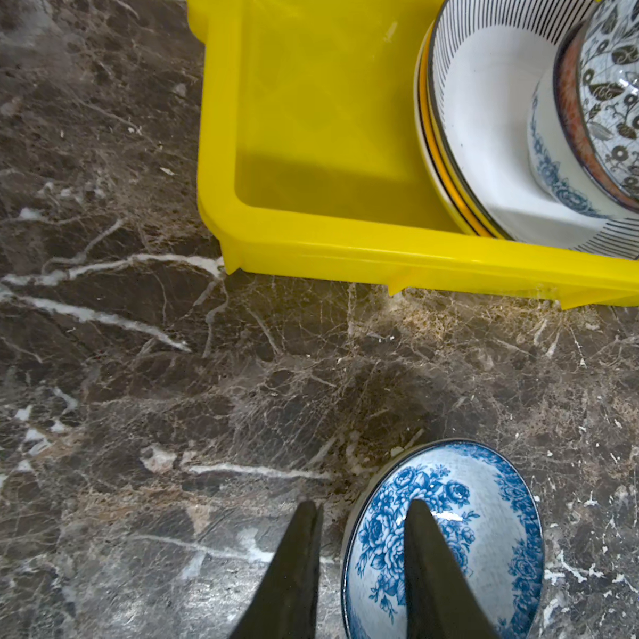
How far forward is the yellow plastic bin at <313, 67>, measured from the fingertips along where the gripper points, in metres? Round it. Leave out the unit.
0.23

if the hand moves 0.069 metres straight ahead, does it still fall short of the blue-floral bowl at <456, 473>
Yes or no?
Yes

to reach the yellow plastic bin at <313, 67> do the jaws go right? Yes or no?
No

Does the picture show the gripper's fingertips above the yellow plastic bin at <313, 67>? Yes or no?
No

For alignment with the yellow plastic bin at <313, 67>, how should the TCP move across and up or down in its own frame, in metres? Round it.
left by 0.03 / up by 0.12

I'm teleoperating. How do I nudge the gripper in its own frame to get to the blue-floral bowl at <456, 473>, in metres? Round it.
right by 0.06 / down by 0.09 / forward by 0.10

